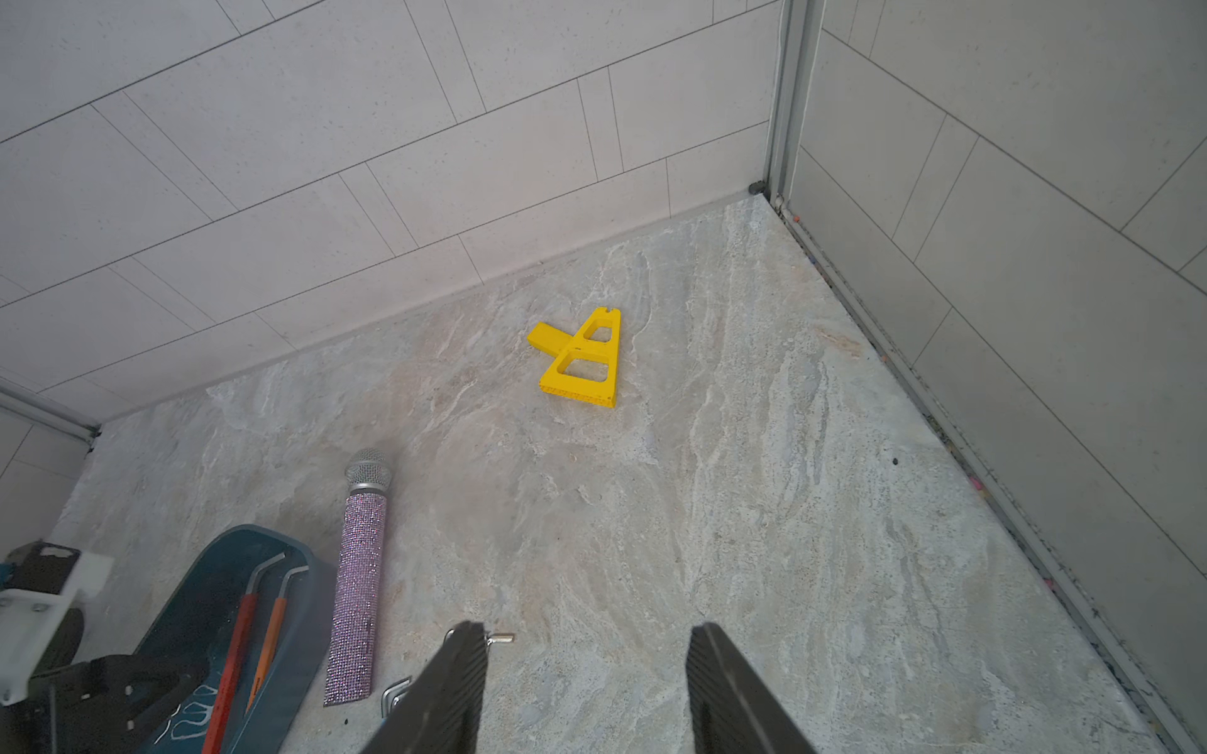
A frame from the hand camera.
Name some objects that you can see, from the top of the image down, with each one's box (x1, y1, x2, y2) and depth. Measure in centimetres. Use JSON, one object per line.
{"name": "yellow plastic stand", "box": [527, 307, 621, 408], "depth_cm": 52.7}
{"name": "purple glittery microphone", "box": [323, 449, 392, 706], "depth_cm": 38.6}
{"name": "blue plastic bin", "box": [135, 525, 335, 754], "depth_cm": 45.1}
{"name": "orange handled tool", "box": [202, 552, 285, 754], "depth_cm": 44.1}

